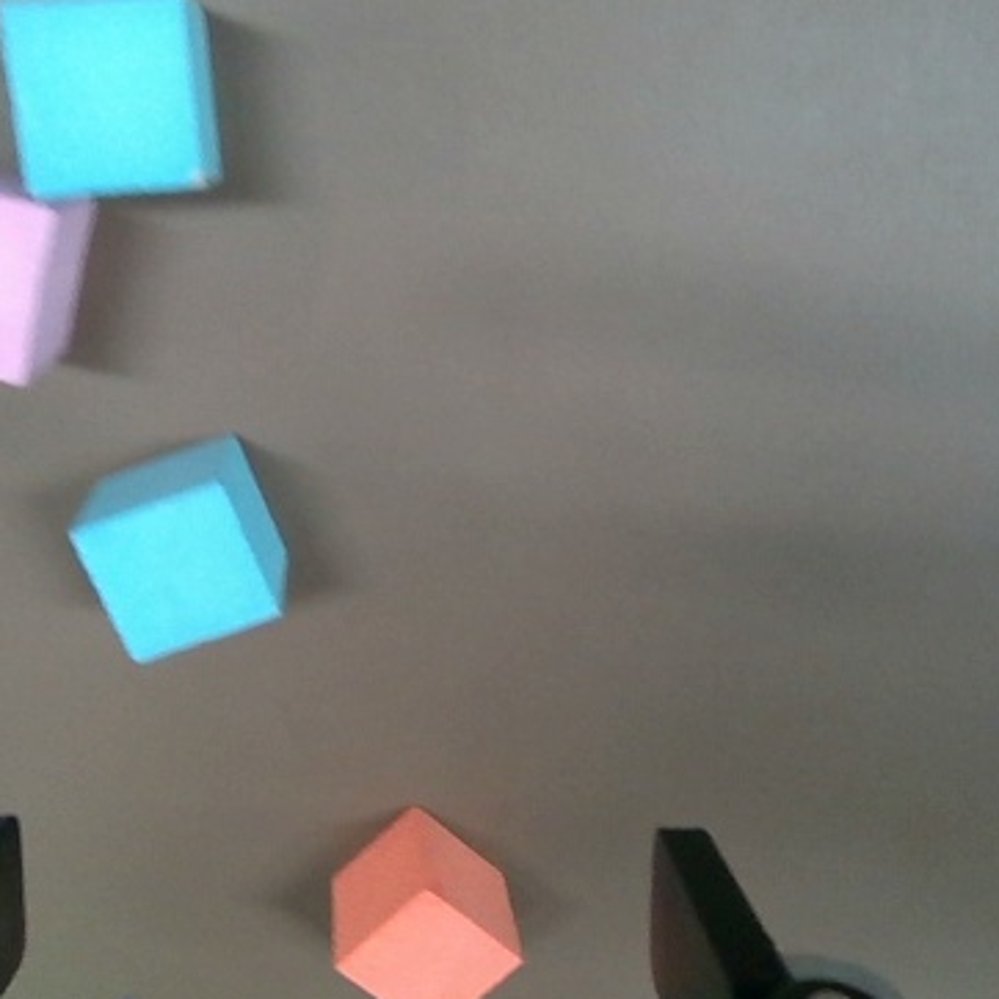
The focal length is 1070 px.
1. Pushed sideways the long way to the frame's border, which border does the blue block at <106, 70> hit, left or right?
right
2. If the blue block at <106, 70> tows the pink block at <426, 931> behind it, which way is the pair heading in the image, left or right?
left
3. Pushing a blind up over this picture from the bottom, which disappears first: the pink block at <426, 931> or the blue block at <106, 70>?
the pink block
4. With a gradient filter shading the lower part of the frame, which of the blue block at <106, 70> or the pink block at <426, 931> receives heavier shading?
the pink block
